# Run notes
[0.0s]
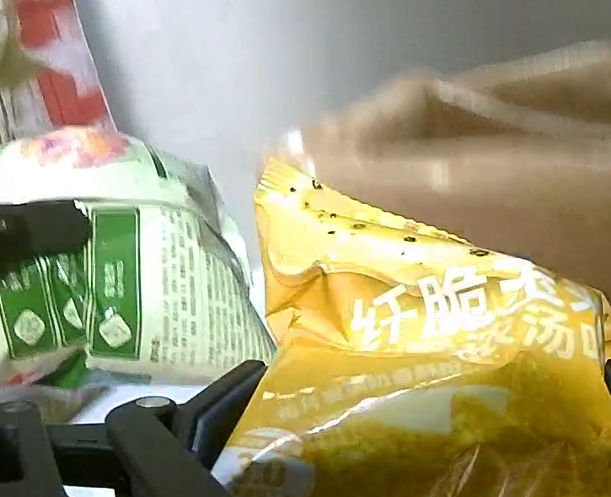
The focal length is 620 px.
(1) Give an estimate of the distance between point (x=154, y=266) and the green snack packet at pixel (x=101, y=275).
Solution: 2.0 centimetres.
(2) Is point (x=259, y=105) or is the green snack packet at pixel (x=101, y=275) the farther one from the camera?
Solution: Point (x=259, y=105).
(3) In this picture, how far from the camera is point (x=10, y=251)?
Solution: 20.1 centimetres.
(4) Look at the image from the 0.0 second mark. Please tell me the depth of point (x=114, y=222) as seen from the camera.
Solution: 22.9 centimetres.
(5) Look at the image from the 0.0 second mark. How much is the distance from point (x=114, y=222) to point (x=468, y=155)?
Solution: 13.5 centimetres.
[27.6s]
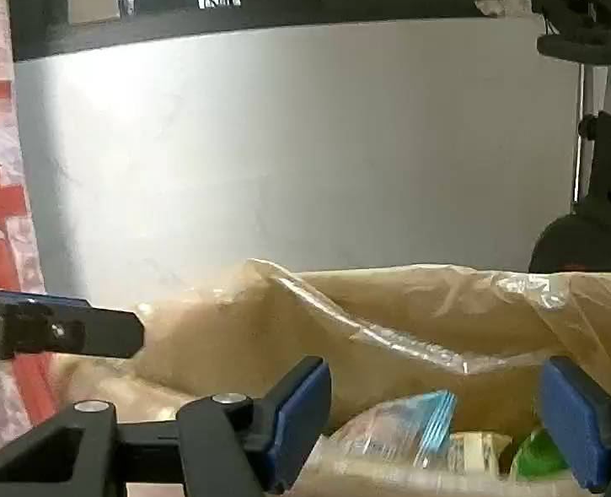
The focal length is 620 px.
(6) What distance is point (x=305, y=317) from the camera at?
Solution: 42.6 centimetres.
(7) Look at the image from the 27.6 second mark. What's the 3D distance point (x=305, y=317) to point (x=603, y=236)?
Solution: 90.3 centimetres.
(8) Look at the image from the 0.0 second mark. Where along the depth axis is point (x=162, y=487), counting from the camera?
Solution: 7.3 centimetres.
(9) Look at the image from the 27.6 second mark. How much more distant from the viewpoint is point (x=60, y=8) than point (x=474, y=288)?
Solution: 89.9 centimetres.
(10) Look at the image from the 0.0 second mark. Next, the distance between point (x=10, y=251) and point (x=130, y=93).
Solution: 106.9 centimetres.
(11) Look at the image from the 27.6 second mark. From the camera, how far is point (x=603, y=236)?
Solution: 112.1 centimetres.
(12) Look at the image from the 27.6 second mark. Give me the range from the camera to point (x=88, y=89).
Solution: 118.9 centimetres.
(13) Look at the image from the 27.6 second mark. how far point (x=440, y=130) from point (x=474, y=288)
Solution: 109.2 centimetres.
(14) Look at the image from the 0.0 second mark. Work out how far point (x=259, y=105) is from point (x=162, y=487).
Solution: 123.5 centimetres.
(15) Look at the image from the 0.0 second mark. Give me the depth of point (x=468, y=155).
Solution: 22.9 centimetres.
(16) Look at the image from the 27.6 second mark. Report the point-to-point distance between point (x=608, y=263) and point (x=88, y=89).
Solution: 107.8 centimetres.
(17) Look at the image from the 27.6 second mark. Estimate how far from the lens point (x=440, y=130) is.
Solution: 139.3 centimetres.
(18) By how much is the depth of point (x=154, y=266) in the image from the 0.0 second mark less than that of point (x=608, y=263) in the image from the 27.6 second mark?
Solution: 87.6 centimetres.
